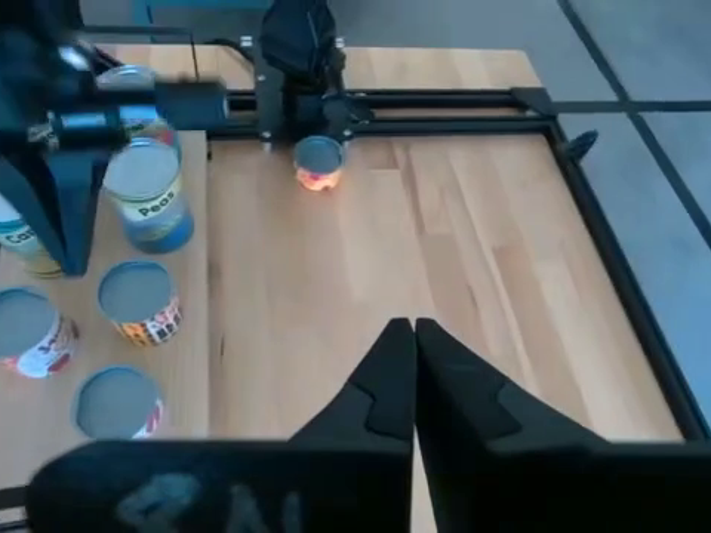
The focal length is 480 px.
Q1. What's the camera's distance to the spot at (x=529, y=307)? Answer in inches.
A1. 22.7 inches

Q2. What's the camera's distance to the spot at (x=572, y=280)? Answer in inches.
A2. 23.8 inches

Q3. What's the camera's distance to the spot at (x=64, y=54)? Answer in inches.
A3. 8.0 inches

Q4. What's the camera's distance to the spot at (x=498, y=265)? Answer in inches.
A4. 23.6 inches

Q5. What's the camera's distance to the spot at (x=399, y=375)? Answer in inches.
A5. 3.0 inches

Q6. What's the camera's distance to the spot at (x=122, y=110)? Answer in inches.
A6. 9.0 inches

